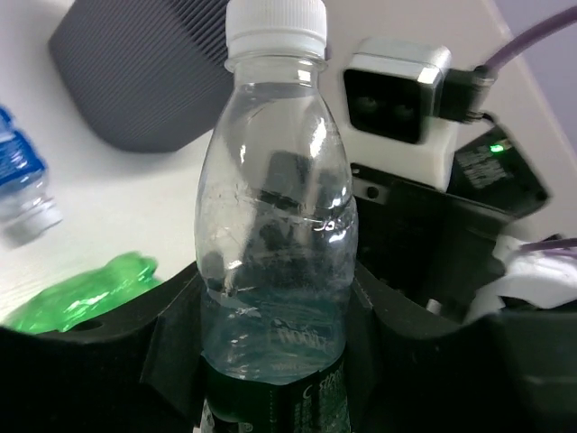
Q: How far back is the blue-labelled bottle @ column 18, row 172 relative to the spot at column 291, row 41, as seen by the camera (centimetres)? Tell me briefly.
A: I'd say 20.6 cm.
Q: How far back is the bright green bottle @ column 82, row 292 relative to the spot at column 480, row 246, as seen by the camera (centimetres)? Tell me briefly.
A: I'd say 16.1 cm.
Q: How far back is the spot at column 508, row 165 relative to the spot at column 335, row 312, as seen by the camera (centimetres)? Tell me briefly.
A: I'd say 10.8 cm.
Q: How far back is the spot at column 542, row 177 relative to the spot at column 370, row 375, as seen by the camera (centimetres)? Tell me briefly.
A: I'd say 53.6 cm.
